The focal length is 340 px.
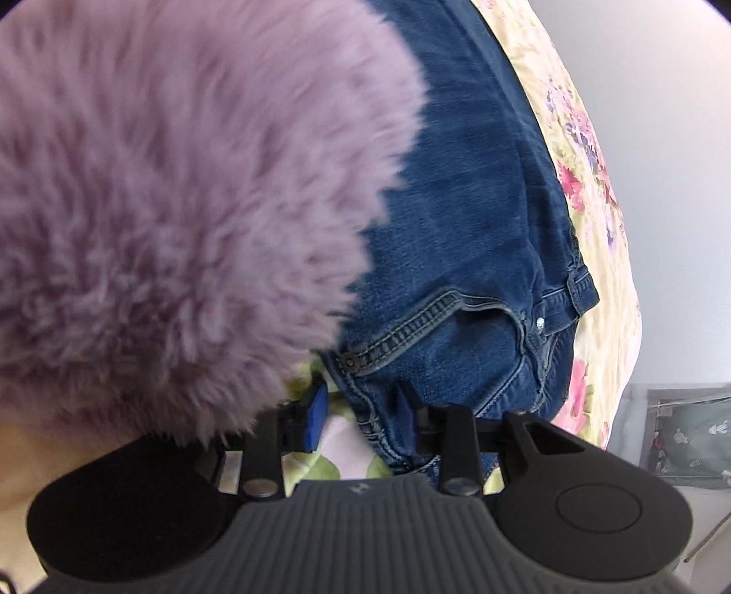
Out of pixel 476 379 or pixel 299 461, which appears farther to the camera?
pixel 476 379

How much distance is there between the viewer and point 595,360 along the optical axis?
0.41 meters

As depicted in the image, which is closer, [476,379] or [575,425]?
[476,379]

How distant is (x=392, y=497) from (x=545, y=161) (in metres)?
0.43

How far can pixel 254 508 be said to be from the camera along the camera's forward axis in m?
0.05

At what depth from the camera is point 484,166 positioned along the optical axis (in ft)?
0.70

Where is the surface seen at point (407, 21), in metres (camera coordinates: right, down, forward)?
(0.036, -0.224, 0.198)

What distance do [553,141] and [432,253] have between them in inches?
16.04

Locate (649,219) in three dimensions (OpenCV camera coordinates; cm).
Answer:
(158.2, -47.8, 133.2)

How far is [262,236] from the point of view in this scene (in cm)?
4.7

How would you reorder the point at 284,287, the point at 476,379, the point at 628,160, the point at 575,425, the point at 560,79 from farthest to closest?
the point at 628,160 → the point at 560,79 → the point at 575,425 → the point at 476,379 → the point at 284,287

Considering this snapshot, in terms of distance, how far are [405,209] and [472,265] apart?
2.60 inches

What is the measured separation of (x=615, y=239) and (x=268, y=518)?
874 millimetres

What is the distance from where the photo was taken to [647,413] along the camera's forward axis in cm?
156.5

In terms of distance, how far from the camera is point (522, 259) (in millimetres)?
233

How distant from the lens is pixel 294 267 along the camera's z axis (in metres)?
0.05

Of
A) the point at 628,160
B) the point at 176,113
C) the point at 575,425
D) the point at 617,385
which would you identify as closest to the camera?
the point at 176,113

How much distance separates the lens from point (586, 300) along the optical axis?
13.28 inches

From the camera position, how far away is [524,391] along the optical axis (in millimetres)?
206

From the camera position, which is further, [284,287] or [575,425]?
[575,425]

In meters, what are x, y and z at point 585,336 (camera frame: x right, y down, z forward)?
(0.296, 0.039, 0.382)

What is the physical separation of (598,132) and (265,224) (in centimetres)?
215.1

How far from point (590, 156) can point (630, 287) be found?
347mm
